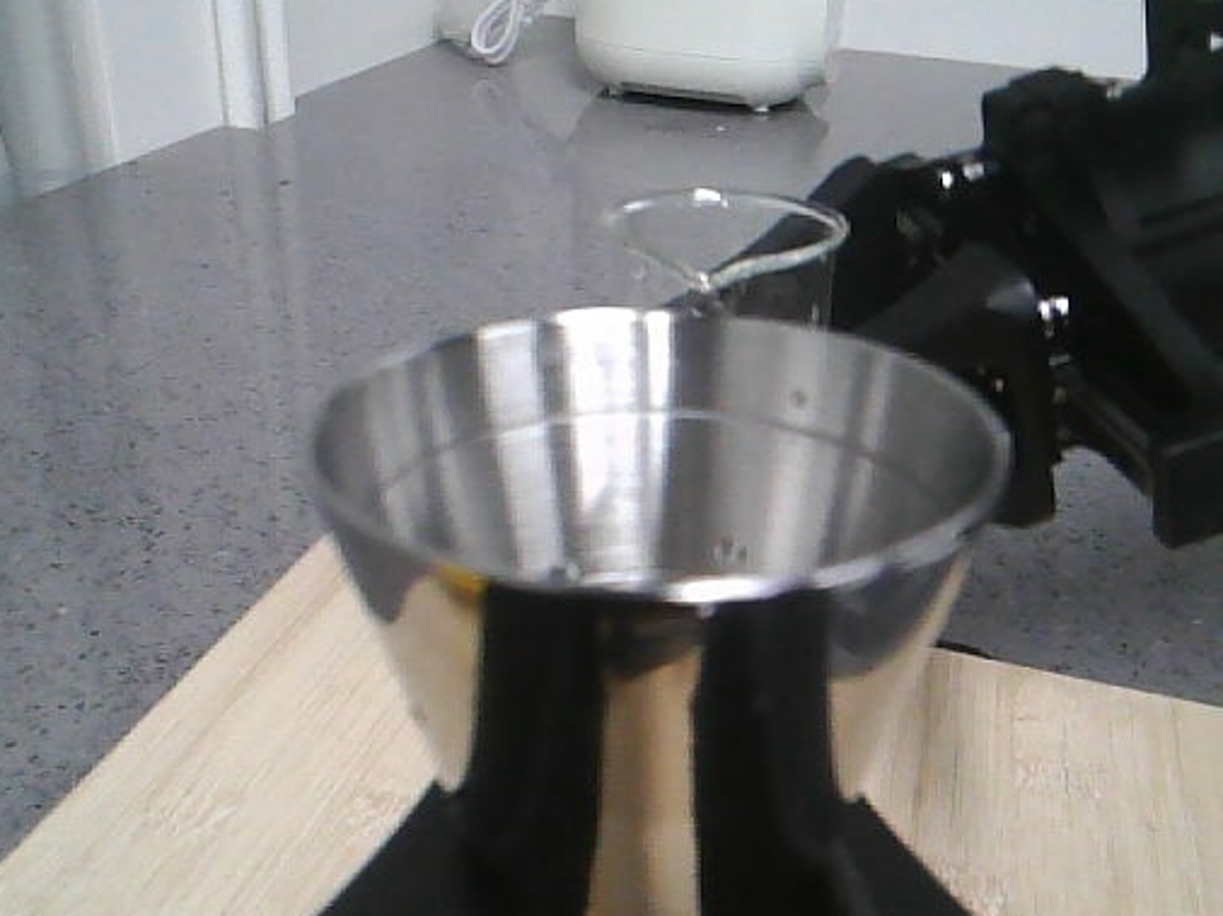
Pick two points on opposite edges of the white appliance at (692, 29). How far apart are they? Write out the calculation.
Real span ≈ 20.9 cm
Endpoints: (576, 29), (837, 29)
Span in pixels = 837 - 576 = 261 px
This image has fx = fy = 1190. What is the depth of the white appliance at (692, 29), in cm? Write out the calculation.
Depth = focal length × real span / span in pixels = 1190 × 20.9 / 261 = 95.3 cm
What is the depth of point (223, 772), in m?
0.27
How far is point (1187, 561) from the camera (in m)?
0.41
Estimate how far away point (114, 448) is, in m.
0.42
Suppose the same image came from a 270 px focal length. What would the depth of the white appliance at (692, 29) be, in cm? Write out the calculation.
Depth = focal length × real span / span in pixels = 270 × 20.9 / 261 = 21.6 cm
